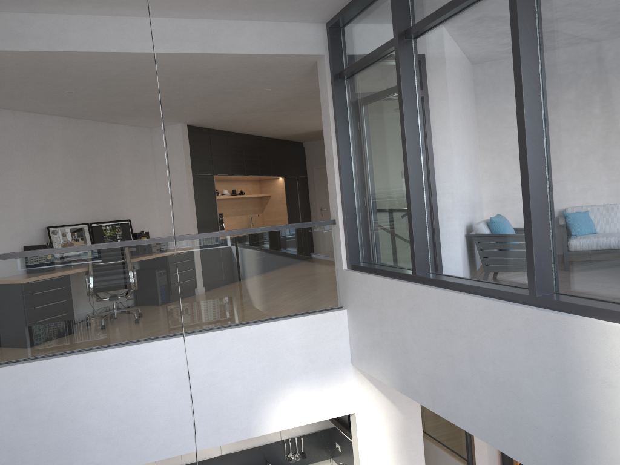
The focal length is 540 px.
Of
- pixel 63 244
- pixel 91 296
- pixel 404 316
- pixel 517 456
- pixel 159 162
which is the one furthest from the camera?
pixel 159 162

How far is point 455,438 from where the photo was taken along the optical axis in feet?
23.3

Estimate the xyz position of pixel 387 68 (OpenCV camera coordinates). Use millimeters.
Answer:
(644, -1360, 4443)

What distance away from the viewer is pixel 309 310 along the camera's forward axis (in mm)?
5307

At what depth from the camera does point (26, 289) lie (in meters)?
4.43

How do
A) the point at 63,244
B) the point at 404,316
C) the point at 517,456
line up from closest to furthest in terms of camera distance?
1. the point at 517,456
2. the point at 404,316
3. the point at 63,244

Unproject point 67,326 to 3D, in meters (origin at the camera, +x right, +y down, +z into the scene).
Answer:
(-2.05, 0.80, 4.54)

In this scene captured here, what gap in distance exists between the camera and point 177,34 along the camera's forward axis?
471 centimetres

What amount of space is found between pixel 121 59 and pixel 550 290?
3.95 m

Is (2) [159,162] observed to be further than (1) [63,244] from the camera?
Yes

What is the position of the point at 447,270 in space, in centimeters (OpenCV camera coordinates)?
(101, 28, 394)

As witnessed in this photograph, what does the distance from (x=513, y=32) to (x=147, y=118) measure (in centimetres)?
591

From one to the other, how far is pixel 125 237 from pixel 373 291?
4391 mm

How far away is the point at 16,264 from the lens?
440cm

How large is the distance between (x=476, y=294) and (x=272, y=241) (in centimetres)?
225

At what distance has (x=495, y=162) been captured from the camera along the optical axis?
335cm

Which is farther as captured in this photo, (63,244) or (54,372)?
(63,244)

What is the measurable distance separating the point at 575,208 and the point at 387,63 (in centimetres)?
220

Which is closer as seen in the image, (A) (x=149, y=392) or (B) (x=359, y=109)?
(A) (x=149, y=392)

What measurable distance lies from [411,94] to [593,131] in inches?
64.6

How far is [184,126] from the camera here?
27.6ft

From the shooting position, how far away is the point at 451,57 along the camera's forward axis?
12.0 feet

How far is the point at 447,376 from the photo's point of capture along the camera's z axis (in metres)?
3.79
